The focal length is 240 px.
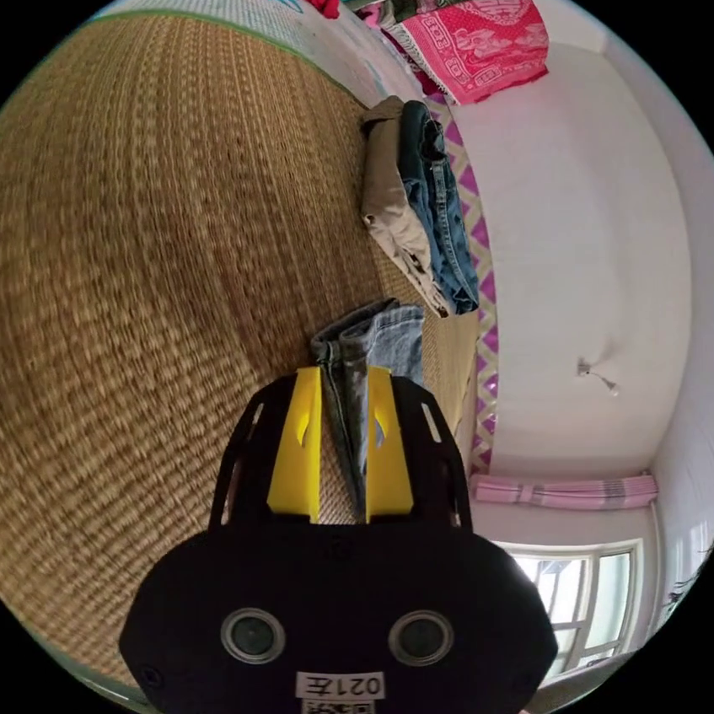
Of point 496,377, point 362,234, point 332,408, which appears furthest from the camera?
point 496,377

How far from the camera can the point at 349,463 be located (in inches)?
9.72

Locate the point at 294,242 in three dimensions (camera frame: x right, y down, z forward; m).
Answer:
(-0.056, -0.105, 0.199)

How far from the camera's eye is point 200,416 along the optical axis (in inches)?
4.94

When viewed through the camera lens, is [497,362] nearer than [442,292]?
No

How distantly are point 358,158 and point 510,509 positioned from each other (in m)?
2.964

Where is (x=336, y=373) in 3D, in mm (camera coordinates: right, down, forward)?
(-19, 15, 226)

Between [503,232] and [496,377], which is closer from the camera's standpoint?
[503,232]

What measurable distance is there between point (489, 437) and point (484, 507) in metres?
0.769

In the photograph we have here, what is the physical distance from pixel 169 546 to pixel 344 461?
188mm

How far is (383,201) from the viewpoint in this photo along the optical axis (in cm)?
27.7

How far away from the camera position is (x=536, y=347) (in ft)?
5.732

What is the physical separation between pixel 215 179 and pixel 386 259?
278 millimetres

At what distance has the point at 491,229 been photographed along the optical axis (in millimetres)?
1573

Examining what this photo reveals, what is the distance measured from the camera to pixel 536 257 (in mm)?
1478

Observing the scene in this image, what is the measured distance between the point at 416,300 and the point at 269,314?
1.146 ft

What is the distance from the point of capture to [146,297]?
98 mm

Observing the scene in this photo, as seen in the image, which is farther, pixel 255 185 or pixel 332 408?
pixel 332 408

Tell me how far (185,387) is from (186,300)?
0.174ft

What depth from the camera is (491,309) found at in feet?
6.006

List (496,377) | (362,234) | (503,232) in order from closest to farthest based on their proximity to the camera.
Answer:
(362,234)
(503,232)
(496,377)

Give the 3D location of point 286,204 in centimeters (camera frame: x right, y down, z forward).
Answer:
(-6.3, -14.2, 18.9)

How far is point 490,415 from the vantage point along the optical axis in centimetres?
220.1
